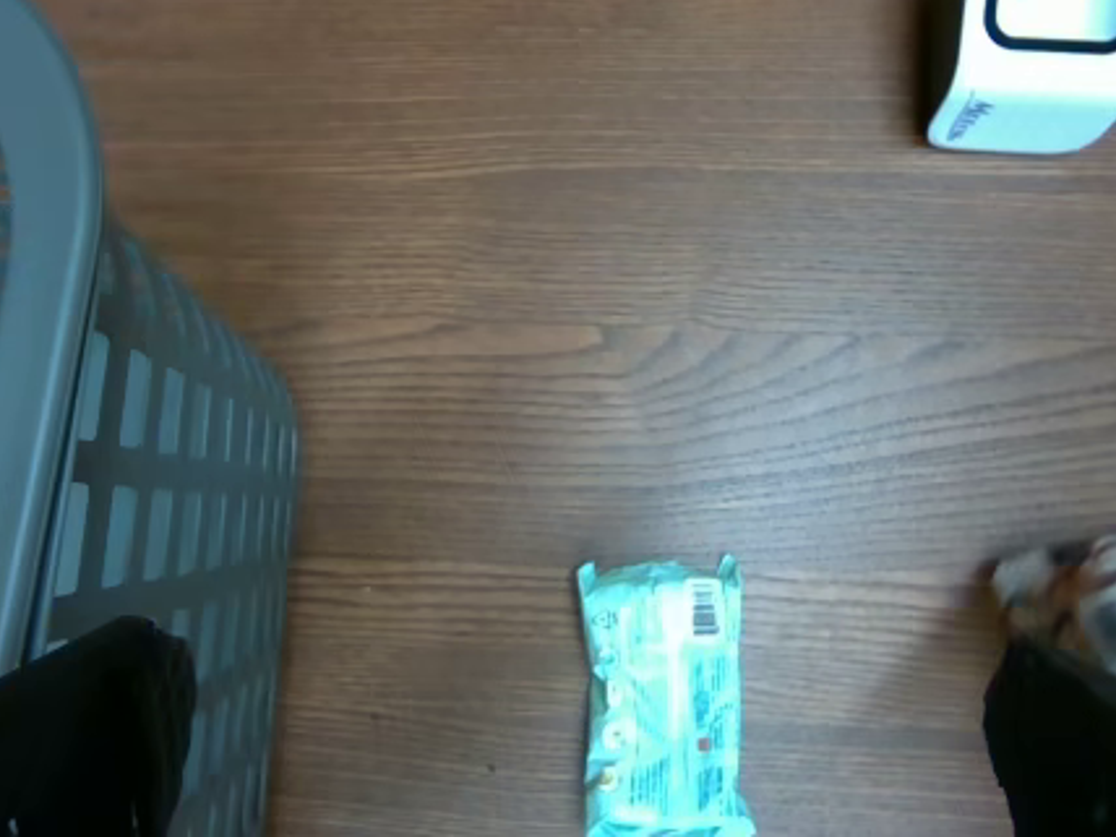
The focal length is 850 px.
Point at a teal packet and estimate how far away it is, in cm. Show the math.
Location: (663, 606)
Endpoints: (591, 703), (739, 696)
Size in pixels = sqrt((739 - 591)^2 + (703 - 696)^2) = 148 px
Real size ≈ 6.8 cm
Distance from the camera = focal length * real size / size in pixels = 850 * 6.8 / 148 = 39.1 cm
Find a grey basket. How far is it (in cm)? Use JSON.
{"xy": [24, 444], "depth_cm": 15.2}
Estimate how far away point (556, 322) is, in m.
0.441
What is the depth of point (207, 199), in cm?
45.6
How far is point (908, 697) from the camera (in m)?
0.405
